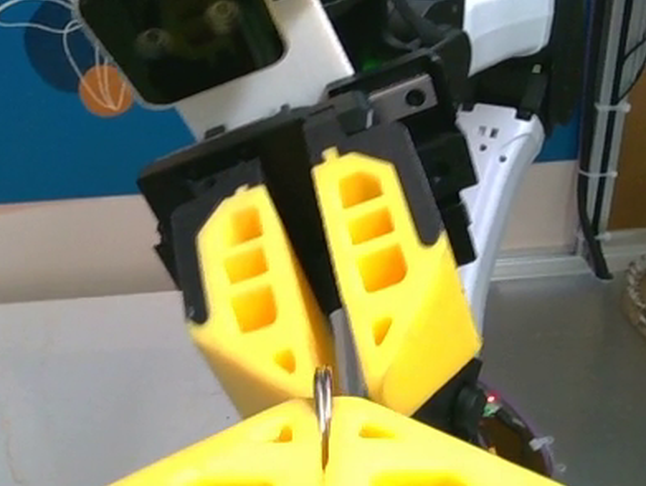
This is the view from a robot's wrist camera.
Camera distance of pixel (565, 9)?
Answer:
46.8 cm
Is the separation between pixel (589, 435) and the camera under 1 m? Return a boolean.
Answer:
true
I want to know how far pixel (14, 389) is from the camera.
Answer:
70.5 cm
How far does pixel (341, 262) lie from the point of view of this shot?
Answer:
14.6 cm
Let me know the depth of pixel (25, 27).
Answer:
67.8 cm
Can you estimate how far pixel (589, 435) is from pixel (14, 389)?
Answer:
58.2 cm
